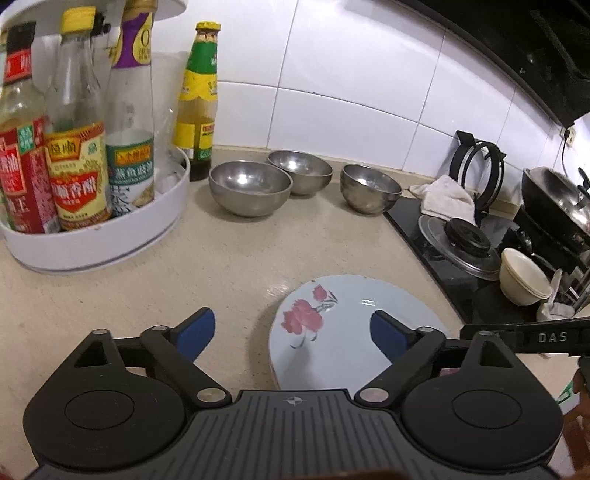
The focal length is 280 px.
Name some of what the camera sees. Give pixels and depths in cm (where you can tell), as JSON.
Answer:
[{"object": "green-labelled bottle", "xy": [197, 100], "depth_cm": 35.8}, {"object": "white turntable rack", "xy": [111, 229], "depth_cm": 22.8}, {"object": "wok", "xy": [557, 207]}]

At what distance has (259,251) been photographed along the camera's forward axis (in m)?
0.332

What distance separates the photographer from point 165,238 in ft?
1.029

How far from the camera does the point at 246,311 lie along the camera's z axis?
25.5cm

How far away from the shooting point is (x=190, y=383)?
64 millimetres

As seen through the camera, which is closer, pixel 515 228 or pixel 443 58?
pixel 443 58

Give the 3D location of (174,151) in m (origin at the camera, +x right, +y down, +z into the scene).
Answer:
(-0.192, -0.155, 0.390)

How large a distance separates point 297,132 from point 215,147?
16.4cm

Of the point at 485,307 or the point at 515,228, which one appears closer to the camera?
the point at 485,307

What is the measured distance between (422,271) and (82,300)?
1.412ft

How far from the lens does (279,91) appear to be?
17.95 inches

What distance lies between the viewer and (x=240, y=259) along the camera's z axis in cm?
31.5

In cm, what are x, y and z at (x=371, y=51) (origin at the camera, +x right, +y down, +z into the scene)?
(14.9, -38.8, 42.7)

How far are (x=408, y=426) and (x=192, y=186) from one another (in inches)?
17.87

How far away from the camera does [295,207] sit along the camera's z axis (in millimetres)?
441

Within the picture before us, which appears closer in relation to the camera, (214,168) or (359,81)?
(214,168)

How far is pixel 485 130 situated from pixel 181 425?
88.4cm

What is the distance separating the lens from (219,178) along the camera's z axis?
376mm
